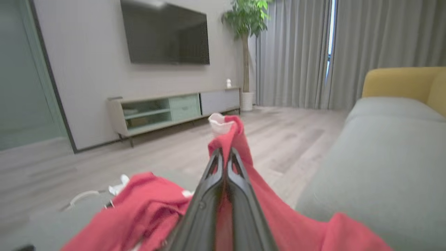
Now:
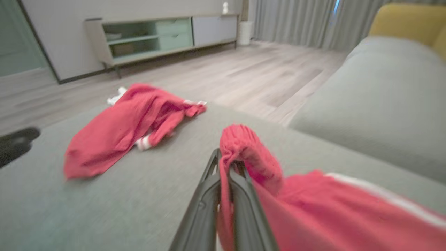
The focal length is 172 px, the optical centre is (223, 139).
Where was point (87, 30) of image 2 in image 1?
[108, 107]
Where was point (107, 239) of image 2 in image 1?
out of view
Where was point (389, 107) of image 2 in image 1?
[402, 187]
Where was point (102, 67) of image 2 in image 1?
[117, 137]
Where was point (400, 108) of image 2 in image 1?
[414, 188]
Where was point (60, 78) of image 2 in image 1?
[77, 148]
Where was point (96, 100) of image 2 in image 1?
[107, 170]
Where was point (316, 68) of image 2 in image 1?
[318, 128]
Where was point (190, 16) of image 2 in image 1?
[198, 93]
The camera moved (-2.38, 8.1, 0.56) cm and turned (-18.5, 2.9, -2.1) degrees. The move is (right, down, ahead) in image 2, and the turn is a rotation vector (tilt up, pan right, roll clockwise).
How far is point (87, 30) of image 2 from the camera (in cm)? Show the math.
In image 1: (108, 107)
Lens distortion: too large to triangulate
Depth by eye: about 157.0 cm
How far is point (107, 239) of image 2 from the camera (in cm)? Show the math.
In image 1: out of view, so can't triangulate
Depth by eye: about 17.6 cm
